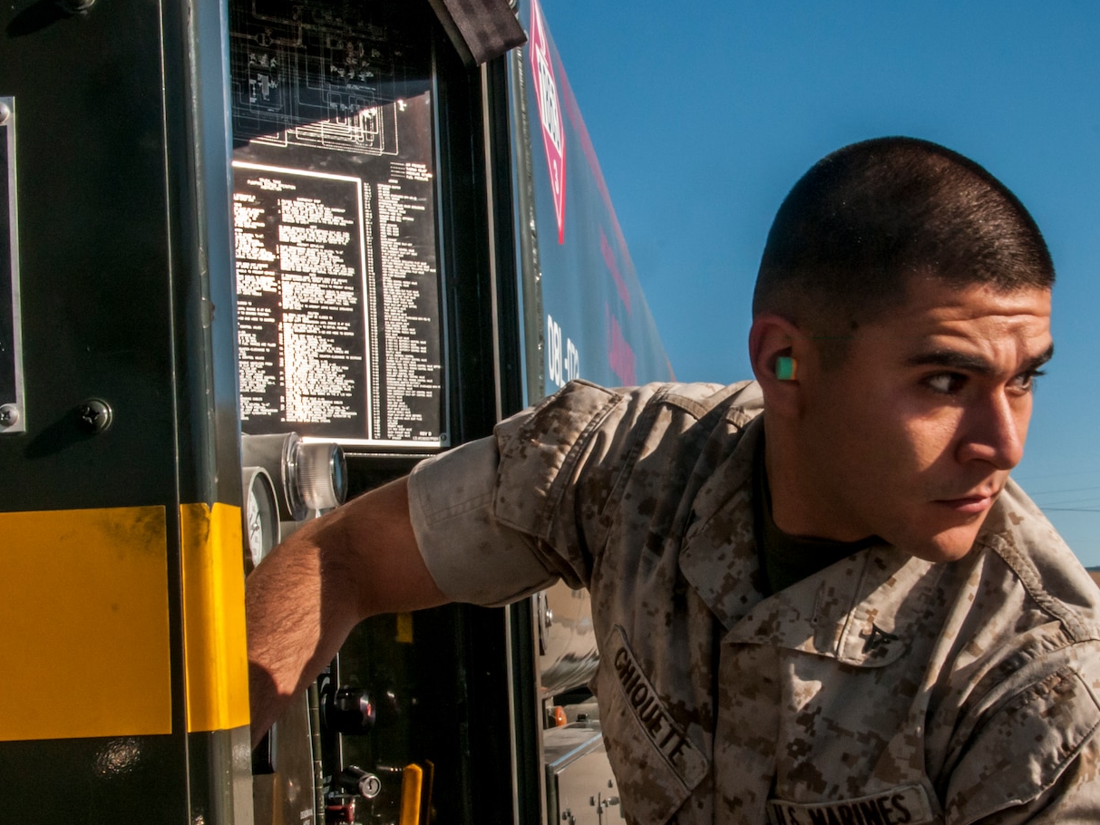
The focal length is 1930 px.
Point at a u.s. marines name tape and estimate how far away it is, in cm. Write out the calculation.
Position in the image: (851, 814)
Opposite edges: (771, 823), (932, 807)
Apparent size = sqrt((932 - 771)**2 + (823 - 807)**2) = 162 px
True size ~ 11.5 cm
Distance = focal length * true size / apparent size = 1930 * 11.5 / 162 = 137.0 cm
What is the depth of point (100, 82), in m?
1.13
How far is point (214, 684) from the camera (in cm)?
112.1
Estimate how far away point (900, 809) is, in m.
1.35
